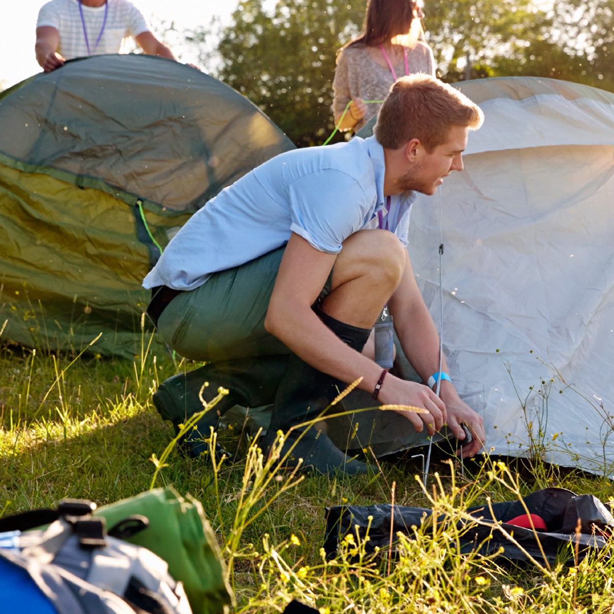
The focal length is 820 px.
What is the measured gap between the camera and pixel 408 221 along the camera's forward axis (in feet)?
7.76

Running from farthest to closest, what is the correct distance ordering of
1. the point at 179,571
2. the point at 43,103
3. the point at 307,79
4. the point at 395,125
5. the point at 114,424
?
the point at 307,79 → the point at 43,103 → the point at 114,424 → the point at 395,125 → the point at 179,571

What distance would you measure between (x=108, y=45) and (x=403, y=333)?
7.37 feet

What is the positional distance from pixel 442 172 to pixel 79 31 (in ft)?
7.50

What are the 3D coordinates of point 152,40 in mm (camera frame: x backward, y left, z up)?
(-3871, 737, 1272)

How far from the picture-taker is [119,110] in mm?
3519

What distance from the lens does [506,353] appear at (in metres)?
2.59

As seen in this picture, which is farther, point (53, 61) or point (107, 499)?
point (53, 61)

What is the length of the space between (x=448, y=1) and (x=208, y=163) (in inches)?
486

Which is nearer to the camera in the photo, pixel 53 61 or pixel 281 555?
pixel 281 555

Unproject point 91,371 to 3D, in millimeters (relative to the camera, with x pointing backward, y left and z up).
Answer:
(-3202, 847, -254)

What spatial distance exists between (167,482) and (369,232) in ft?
2.65

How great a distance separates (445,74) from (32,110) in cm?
1136

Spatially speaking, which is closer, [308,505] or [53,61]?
[308,505]

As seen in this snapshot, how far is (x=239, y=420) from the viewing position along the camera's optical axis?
8.20 feet

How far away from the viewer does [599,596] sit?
1.44 meters

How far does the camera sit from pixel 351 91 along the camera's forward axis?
3.55 meters

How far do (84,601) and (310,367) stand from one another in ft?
4.40

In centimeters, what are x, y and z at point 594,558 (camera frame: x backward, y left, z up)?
(-158, -55, -48)

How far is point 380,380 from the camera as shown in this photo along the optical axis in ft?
6.60

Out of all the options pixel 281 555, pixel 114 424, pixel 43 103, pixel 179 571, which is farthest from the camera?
pixel 43 103

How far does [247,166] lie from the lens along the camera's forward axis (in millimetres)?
3692

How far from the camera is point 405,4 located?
3327 mm
